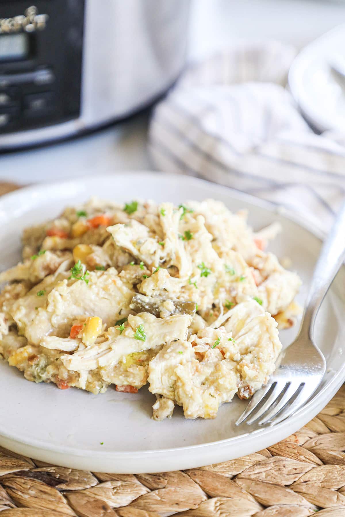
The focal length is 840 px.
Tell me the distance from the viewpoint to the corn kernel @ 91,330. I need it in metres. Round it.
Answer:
Approximately 0.26m.
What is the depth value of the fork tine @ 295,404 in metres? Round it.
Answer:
Approximately 0.25m.
